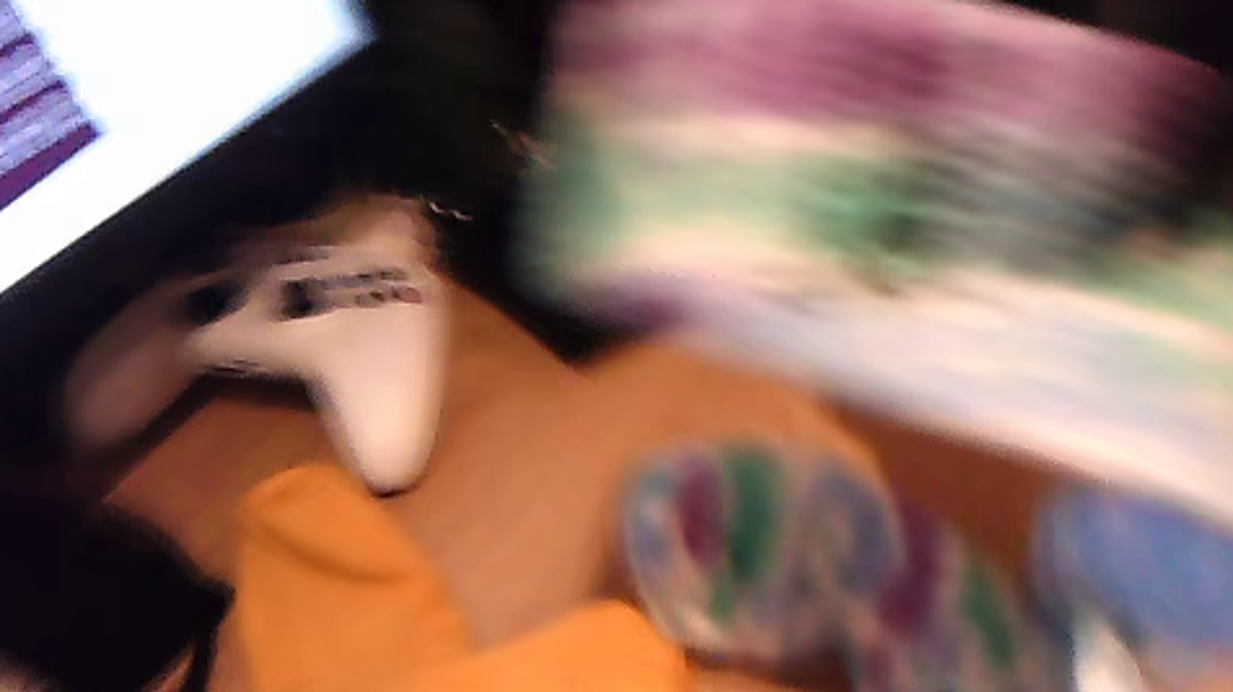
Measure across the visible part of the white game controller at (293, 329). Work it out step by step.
Physical size ≈ 13.7 cm
Edge pixels: (132, 304), (444, 354)
Apparent size = √((444 - 132)² + (354 - 304)²) = 316 px
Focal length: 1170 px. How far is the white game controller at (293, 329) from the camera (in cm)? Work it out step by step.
Depth = focal length · physical size / apparent size = 1170 · 13.7 / 316 = 50.7 cm
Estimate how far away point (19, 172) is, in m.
0.33
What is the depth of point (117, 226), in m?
0.36
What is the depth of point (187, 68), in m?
0.36
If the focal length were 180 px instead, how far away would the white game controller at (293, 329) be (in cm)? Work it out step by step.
Depth = focal length · physical size / apparent size = 180 · 13.7 / 316 = 7.8 cm
